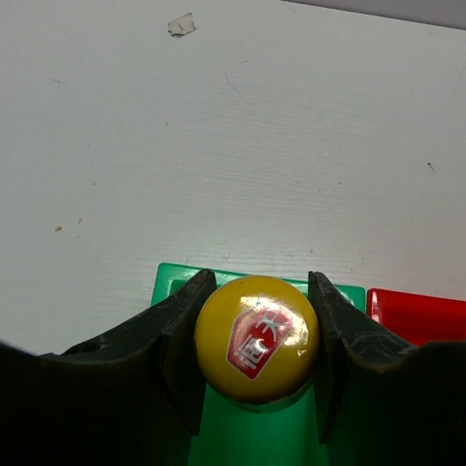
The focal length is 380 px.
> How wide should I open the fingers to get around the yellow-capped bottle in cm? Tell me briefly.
I'd say 3.3 centimeters.
